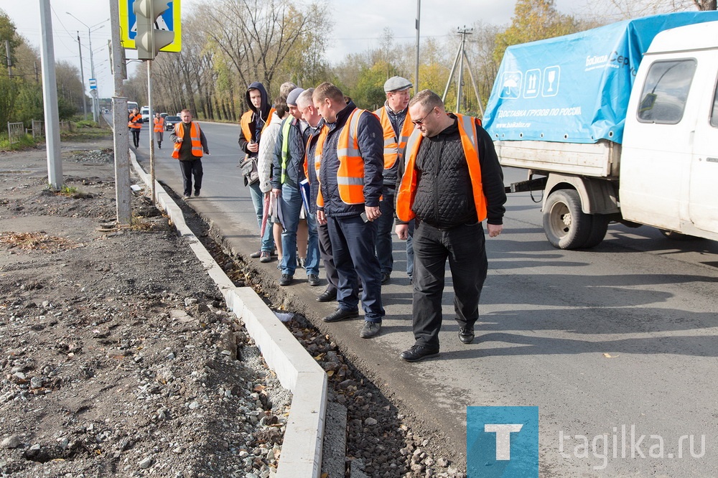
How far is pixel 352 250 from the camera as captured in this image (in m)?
5.11

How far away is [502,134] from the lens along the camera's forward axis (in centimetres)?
891

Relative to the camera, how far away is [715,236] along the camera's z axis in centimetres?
579

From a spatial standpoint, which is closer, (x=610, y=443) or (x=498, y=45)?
(x=610, y=443)

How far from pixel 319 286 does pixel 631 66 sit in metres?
4.30

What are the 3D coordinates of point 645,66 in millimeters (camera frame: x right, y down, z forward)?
(3127, -1887, 6613)

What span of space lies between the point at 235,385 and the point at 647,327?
343cm

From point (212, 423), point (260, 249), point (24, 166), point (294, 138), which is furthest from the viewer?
point (24, 166)

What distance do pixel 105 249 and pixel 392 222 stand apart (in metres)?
3.50

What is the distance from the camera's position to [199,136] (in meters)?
12.2

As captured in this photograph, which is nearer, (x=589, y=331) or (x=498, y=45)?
(x=589, y=331)

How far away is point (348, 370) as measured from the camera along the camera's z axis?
14.9 ft

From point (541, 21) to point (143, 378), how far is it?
125ft

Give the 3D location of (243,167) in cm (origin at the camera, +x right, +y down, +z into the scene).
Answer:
(-148, -91, 775)

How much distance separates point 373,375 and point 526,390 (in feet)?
3.52

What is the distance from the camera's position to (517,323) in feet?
17.1

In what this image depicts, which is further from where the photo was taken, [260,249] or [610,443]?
[260,249]

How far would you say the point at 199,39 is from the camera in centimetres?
7606

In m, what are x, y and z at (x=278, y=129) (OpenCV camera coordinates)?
(-0.89, -1.20, 6.65)

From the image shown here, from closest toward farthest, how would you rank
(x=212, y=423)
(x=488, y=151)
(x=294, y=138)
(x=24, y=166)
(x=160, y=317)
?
(x=212, y=423), (x=488, y=151), (x=160, y=317), (x=294, y=138), (x=24, y=166)

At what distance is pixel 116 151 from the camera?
8266 millimetres

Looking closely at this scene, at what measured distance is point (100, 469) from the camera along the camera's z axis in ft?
9.39

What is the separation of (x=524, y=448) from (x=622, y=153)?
4.45 meters
